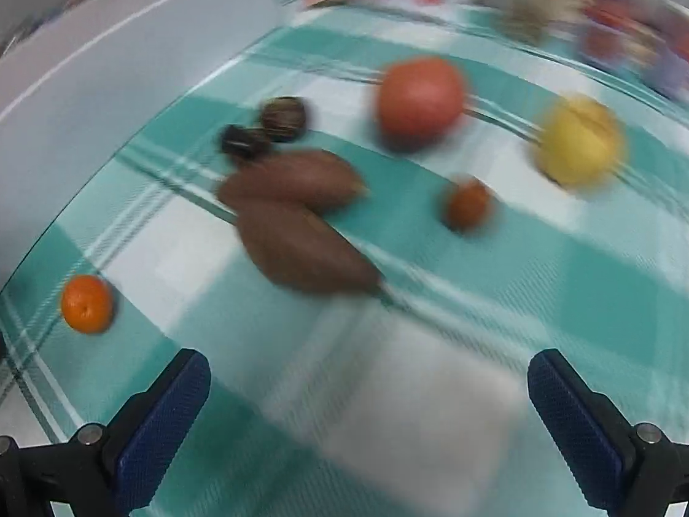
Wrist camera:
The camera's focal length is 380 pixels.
**Question:** Assess: is the brown oval fruit seen at (294, 248) too wide for a finger spread of 5 cm?
**Answer:** no

**Question:** Direction check: does moving the brown oval fruit seen at (294, 248) to the small orange fruit seen at (86, 298) mean going left or right in the image?
**Answer:** left

